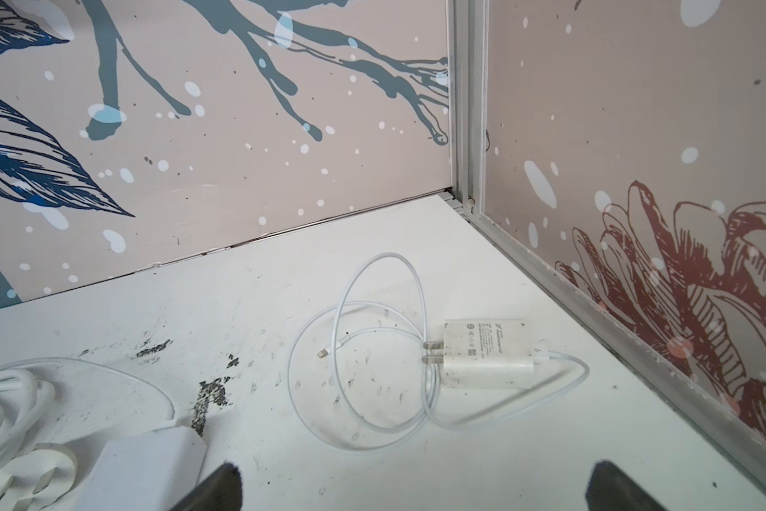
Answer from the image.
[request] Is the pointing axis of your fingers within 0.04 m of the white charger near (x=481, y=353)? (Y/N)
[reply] N
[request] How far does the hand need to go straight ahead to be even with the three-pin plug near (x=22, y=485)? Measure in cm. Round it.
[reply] approximately 7 cm
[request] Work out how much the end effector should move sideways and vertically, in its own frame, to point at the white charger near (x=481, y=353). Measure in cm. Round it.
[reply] right 5 cm, down 6 cm
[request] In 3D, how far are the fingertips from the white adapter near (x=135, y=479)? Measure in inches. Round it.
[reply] approximately 7 in
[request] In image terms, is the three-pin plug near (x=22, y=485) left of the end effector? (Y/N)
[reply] Y
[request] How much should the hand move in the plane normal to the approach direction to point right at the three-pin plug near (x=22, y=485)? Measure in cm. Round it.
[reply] left 22 cm, down 10 cm
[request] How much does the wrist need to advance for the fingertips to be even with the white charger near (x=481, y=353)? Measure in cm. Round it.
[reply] approximately 13 cm
